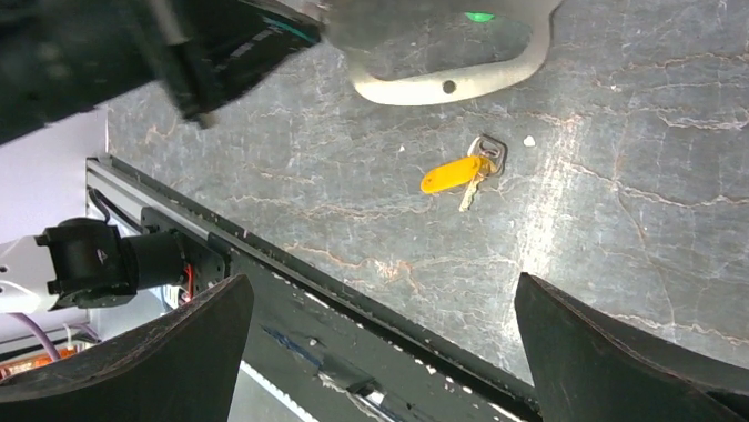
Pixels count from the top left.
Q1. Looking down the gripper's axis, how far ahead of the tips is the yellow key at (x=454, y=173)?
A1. 14.7 centimeters

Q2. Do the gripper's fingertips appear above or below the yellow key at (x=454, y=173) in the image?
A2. below

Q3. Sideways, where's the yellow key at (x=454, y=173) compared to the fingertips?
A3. 4.7 centimeters right

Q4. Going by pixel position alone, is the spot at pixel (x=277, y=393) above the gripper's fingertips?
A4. no

